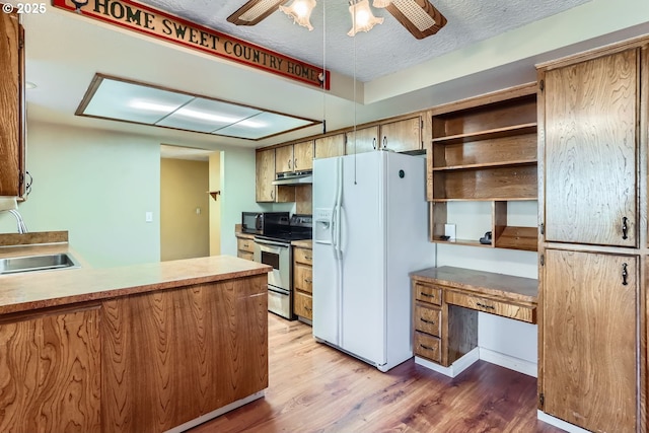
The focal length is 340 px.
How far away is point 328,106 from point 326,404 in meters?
2.26

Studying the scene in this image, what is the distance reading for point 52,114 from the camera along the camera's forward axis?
300 centimetres

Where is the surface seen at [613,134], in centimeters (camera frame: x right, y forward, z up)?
(151, 178, 43)

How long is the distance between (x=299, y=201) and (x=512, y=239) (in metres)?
2.76

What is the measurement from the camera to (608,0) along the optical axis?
65.0 inches

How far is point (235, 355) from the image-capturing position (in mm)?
2088

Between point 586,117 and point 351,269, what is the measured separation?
1.84 m

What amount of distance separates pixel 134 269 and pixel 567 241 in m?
2.55

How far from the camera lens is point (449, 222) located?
310 cm

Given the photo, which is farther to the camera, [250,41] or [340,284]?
[340,284]

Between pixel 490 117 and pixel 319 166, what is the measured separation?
1.49m

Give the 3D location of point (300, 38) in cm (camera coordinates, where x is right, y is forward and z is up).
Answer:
(-14, 204, 107)

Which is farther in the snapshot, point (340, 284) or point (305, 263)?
point (305, 263)

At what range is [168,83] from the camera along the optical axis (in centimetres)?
232

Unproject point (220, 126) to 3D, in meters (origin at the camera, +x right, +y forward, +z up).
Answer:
(-1.08, 3.54, 0.94)

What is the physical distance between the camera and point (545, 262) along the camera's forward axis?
6.68ft

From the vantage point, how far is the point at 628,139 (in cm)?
174

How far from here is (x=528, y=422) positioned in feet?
6.74

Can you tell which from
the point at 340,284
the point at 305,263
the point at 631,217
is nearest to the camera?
the point at 631,217

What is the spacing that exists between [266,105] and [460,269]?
2176mm

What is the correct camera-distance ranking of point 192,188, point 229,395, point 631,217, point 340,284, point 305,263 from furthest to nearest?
point 192,188 > point 305,263 > point 340,284 > point 229,395 > point 631,217

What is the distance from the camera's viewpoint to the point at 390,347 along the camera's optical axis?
2.68 meters

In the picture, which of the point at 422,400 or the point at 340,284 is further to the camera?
the point at 340,284
